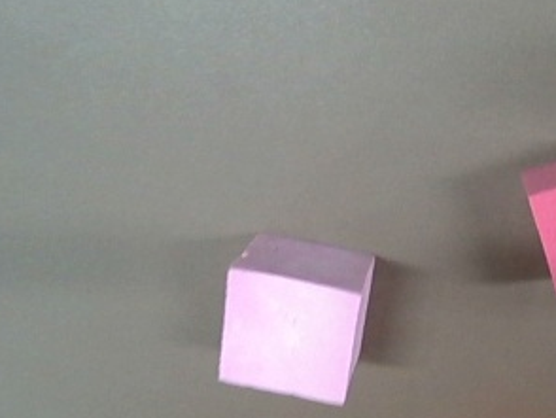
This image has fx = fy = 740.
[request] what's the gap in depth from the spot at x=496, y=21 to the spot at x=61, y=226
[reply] 8.1 centimeters
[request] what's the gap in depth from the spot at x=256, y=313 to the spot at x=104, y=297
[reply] 8.5 centimeters
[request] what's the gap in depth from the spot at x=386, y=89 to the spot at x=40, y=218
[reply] 6.3 centimeters
